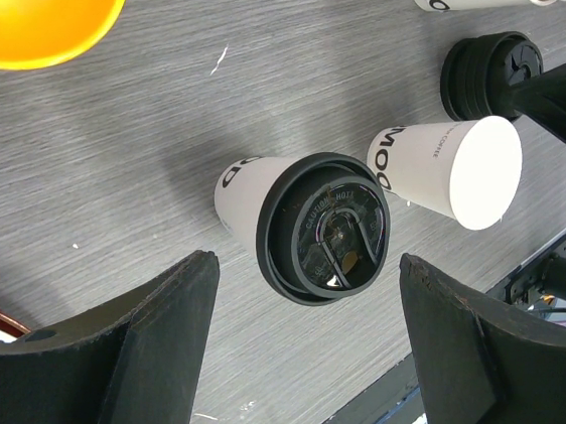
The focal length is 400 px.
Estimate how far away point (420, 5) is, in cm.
36.6
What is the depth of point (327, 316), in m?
0.393
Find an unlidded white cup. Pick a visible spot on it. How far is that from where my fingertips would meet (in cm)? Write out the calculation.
Where the fingertips would meet: pixel (307, 259), depth ~ 14.9 cm
Unlidded white cup: pixel (454, 168), depth ~ 28.0 cm
Forward = object depth - fingertip depth = 28.0 - 14.9 = 13.1 cm
Right of the fingertips ~ 10.1 cm
Down from the fingertips ~ -4.8 cm
Distance = sqrt(forward**2 + right**2 + down**2) = sqrt(13.1**2 + 10.1**2 + (-4.8)**2) = 17.2 cm
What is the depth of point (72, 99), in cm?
23.7
